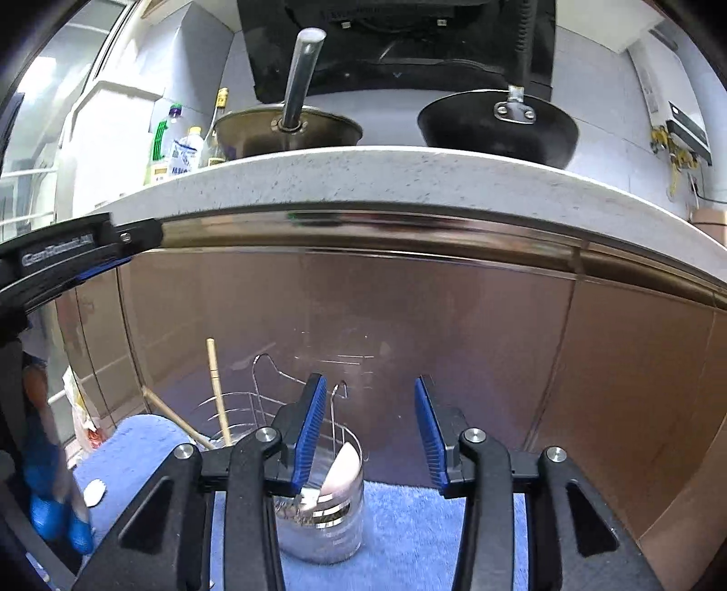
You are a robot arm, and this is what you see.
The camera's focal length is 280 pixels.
farther from camera: the metal utensil holder seen at x=330, y=514 or the blue towel-like mat seen at x=409, y=523?
=> The blue towel-like mat.
I'm trying to figure out if the spot at x=439, y=474 or the spot at x=515, y=442 is closer to the camera. Which?
=> The spot at x=439, y=474.
The spot at x=222, y=212 vs the spot at x=300, y=514: how much deeper into the scene is the first? (Unit: centimeters)
=> 7.5 cm.
From where this photo was taken, how far away is the spot at x=254, y=397? (Unit: centimeters)
=> 28.4 cm.
I'm wondering how far the spot at x=303, y=195 is from the metal utensil holder seen at x=330, y=514. (Unit: centimeters)
=> 23.7 cm.
